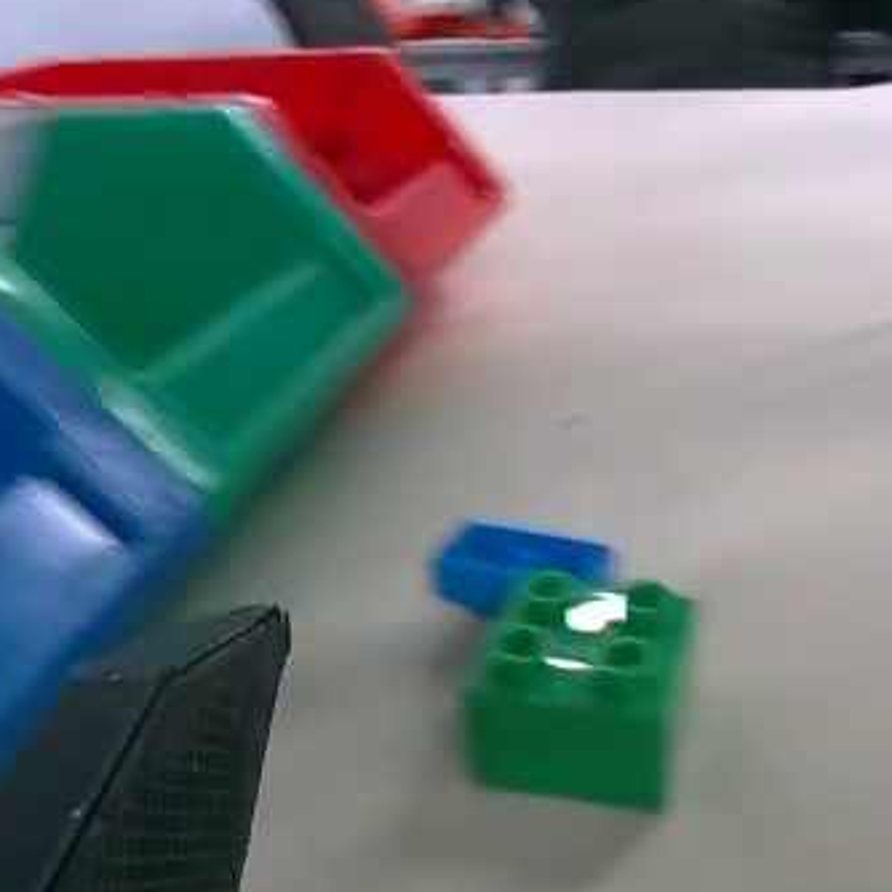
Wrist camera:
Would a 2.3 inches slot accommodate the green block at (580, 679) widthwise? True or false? true
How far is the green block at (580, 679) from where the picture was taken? 6.5 inches
